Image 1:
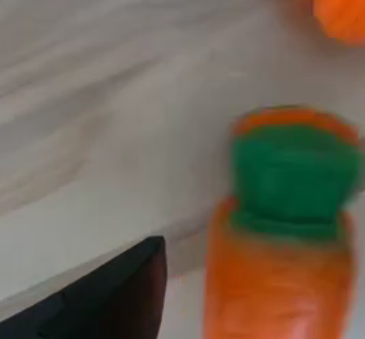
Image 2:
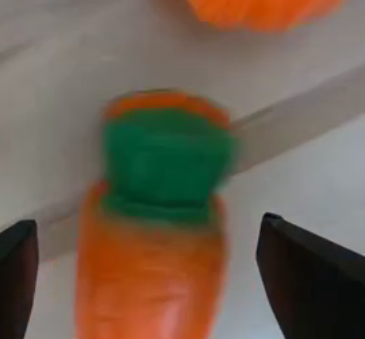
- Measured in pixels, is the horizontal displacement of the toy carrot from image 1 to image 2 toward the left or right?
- Left.
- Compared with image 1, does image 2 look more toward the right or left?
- Right.
